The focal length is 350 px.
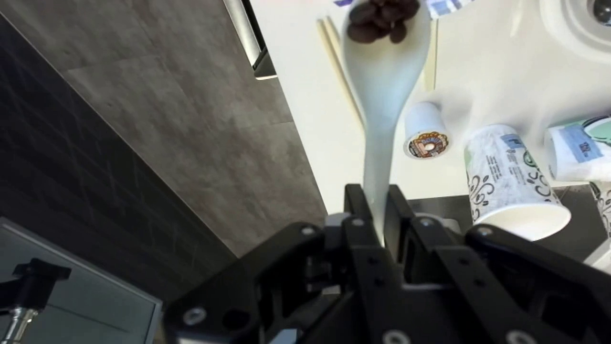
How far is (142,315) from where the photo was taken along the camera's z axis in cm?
403.9

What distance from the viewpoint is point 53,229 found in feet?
9.43

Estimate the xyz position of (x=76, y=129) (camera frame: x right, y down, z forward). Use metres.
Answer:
(-1.202, -0.230, 1.815)

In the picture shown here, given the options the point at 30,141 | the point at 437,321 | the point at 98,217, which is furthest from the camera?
the point at 98,217

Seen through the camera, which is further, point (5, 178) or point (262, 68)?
point (5, 178)

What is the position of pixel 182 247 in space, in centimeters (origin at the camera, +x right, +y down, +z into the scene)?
(-109.3, 64.2, 303.5)

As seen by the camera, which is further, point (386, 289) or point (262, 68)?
point (262, 68)

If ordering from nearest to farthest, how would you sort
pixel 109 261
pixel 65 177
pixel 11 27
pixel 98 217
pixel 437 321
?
pixel 437 321 → pixel 11 27 → pixel 65 177 → pixel 98 217 → pixel 109 261

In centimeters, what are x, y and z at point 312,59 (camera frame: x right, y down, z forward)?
(0.4, -10.9, 33.3)

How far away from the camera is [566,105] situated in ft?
1.21

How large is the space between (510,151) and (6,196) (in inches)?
122.29

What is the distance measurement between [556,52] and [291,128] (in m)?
1.45

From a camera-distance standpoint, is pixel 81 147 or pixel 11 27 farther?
pixel 81 147

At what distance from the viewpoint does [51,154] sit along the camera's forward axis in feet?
6.60

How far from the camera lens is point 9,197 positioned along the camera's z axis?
2450 millimetres

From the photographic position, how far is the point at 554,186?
0.47 meters

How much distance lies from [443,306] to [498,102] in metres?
0.34

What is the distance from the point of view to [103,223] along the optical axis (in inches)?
106.64

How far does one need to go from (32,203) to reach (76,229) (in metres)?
0.41

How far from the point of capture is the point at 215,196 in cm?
229.6

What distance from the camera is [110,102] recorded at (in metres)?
1.64

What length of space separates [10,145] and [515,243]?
254.7 centimetres

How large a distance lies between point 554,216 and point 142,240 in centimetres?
313.0
